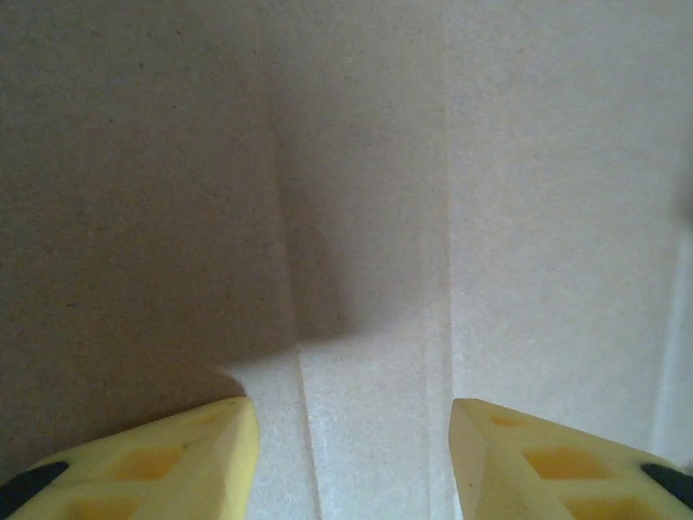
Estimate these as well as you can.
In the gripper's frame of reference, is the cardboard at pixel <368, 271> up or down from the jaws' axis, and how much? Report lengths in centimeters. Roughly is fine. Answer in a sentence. For the arm to point straight at the cardboard at pixel <368, 271>, its up/down shift in the tool frame is 2 centimeters up.
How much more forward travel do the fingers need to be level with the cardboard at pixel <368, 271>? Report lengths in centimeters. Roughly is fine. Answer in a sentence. Only counting the approach direction, the cardboard at pixel <368, 271> is forward of the fingertip plane by 3 centimeters.
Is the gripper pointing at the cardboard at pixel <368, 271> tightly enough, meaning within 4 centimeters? yes
